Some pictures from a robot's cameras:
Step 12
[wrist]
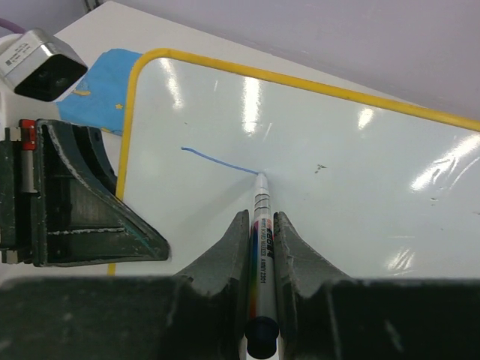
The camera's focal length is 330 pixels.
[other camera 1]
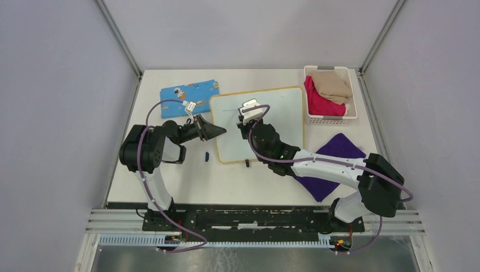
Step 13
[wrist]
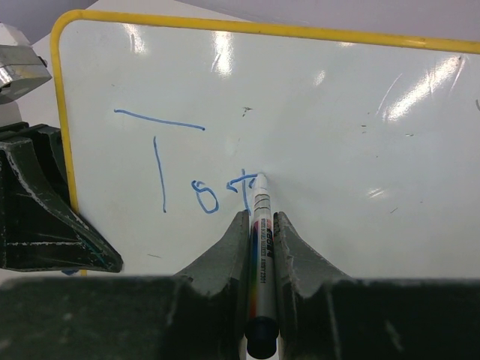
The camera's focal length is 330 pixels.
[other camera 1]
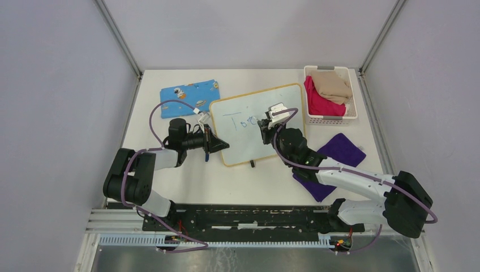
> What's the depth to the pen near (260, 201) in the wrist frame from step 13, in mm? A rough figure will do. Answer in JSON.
{"answer_mm": 159}
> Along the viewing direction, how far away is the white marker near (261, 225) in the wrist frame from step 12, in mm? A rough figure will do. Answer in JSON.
{"answer_mm": 124}
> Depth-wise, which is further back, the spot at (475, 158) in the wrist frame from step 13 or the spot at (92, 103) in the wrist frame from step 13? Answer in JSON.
{"answer": "spot at (92, 103) in the wrist frame from step 13"}
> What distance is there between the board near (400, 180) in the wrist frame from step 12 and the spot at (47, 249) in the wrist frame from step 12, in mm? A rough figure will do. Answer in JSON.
{"answer_mm": 235}
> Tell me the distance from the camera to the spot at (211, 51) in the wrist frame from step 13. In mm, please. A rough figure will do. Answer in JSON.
{"answer_mm": 195}
